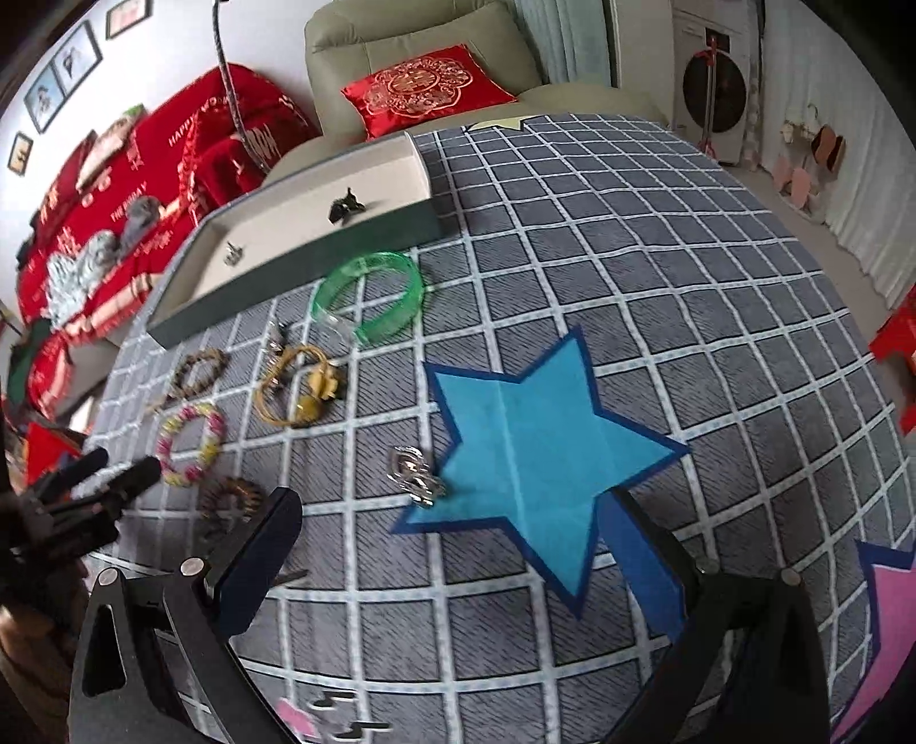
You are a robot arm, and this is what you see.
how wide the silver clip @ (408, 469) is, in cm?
1.7
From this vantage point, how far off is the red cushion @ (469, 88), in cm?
66.9
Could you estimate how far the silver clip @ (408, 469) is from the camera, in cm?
15.6
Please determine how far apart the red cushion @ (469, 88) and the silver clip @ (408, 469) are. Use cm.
97.5
